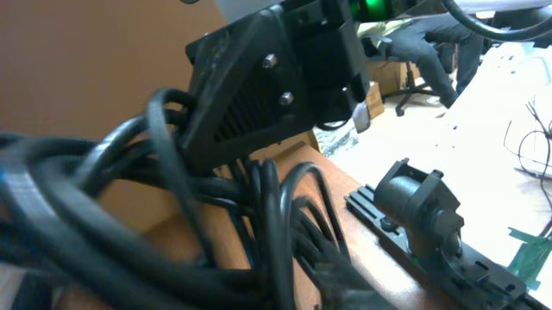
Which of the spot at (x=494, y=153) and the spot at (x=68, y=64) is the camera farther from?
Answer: As for the spot at (x=494, y=153) and the spot at (x=68, y=64), the farther away is the spot at (x=494, y=153).
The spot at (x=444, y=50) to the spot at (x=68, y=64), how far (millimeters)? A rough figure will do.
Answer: The 3D distance between the spot at (x=444, y=50) and the spot at (x=68, y=64) comes to 2254 mm.
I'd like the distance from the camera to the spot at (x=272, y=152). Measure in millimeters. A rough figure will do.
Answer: The distance between the camera and the spot at (x=272, y=152) comes out to 886 mm.
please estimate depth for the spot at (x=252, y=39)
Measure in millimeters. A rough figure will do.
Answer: The z-distance from the camera to the spot at (x=252, y=39) is 129 mm.
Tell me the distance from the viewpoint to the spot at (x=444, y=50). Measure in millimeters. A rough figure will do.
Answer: From the viewpoint of this photo, the spot at (x=444, y=50) is 2014 mm away.
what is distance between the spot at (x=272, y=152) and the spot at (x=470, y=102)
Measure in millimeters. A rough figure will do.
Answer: From the spot at (x=272, y=152) to the spot at (x=470, y=102) it is 603 mm.
